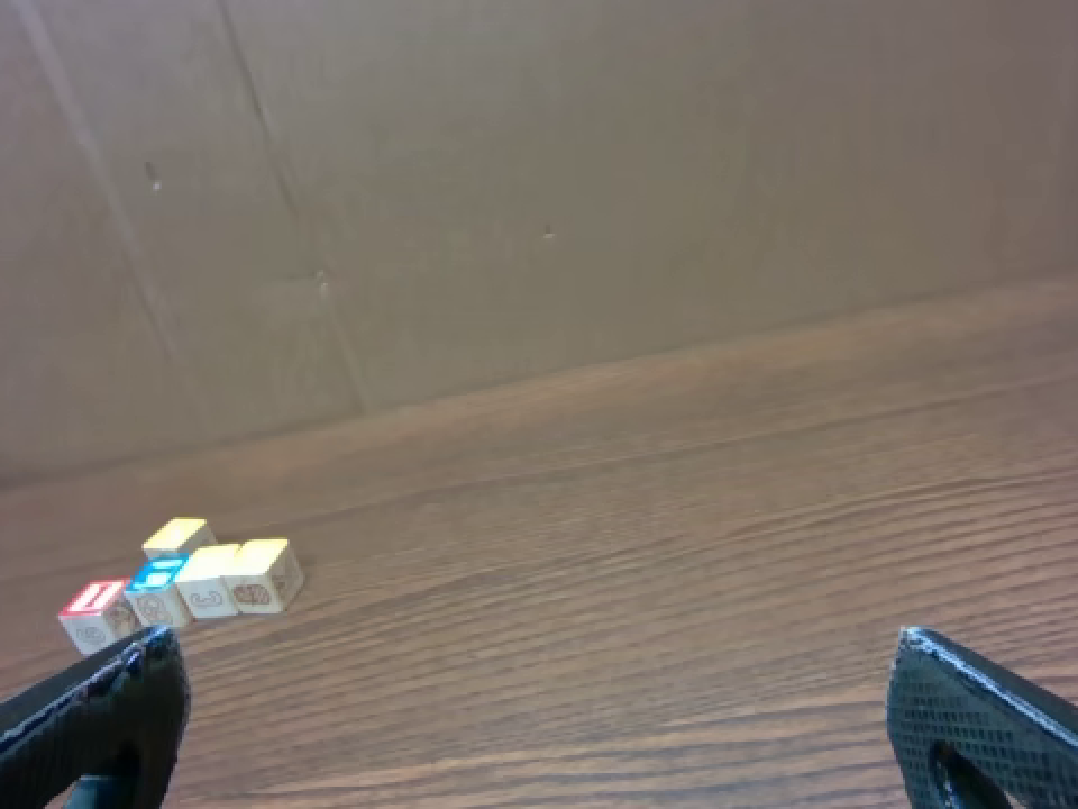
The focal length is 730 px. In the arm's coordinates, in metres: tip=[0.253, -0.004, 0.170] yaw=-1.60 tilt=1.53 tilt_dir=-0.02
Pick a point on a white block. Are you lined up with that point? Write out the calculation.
White block: pixel (203, 576)
Going straight down, the gripper lands: below the picture
Gap right in the picture ~ -0.228 m
Gap up in the picture ~ 0.253 m
Picture right, in the arm's axes = (cos(yaw), sin(yaw)) = (cos(-1.60), sin(-1.60)) = (-0.029, -1.000)
Picture up, in the arm's axes = (-sin(yaw), cos(yaw)) = (1.000, -0.029)
Move = gap right * picture right + gap up * picture up = -0.228 * (-0.029, -1.000) + 0.253 * (1.000, -0.029) = (0.260, 0.221) m
New position = tip + move = (0.253, -0.004) + (0.260, 0.221) = (0.513, 0.217) m
Length of the move = sqrt(0.260**2 + 0.221**2) = 0.341 m
Lined up (within 0.02 m)? 0.341 >= 0.02, so no
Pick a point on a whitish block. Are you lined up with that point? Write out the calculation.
Whitish block: pixel (266, 580)
Going straight down, the gripper lands: below the picture
Gap right in the picture ~ -0.191 m
Gap up in the picture ~ 0.250 m
Picture right, in the arm's axes = (cos(yaw), sin(yaw)) = (cos(-1.60), sin(-1.60)) = (-0.029, -1.000)
Picture up, in the arm's axes = (-sin(yaw), cos(yaw)) = (1.000, -0.029)
Move = gap right * picture right + gap up * picture up = -0.191 * (-0.029, -1.000) + 0.250 * (1.000, -0.029) = (0.256, 0.184) m
New position = tip + move = (0.253, -0.004) + (0.256, 0.184) = (0.509, 0.180) m
Length of the move = sqrt(0.256**2 + 0.184**2) = 0.315 m
Lined up (within 0.02 m)? 0.315 >= 0.02, so no
